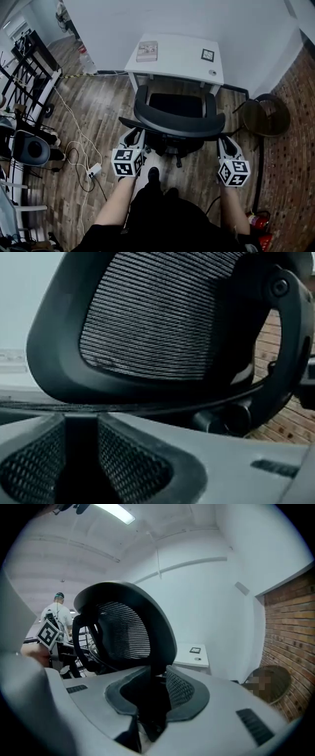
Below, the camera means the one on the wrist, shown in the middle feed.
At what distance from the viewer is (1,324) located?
0.814m

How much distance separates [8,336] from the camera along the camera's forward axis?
87.5cm

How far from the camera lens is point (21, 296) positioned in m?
0.819

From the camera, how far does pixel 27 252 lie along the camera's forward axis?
713mm

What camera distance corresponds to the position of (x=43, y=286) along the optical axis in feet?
2.877
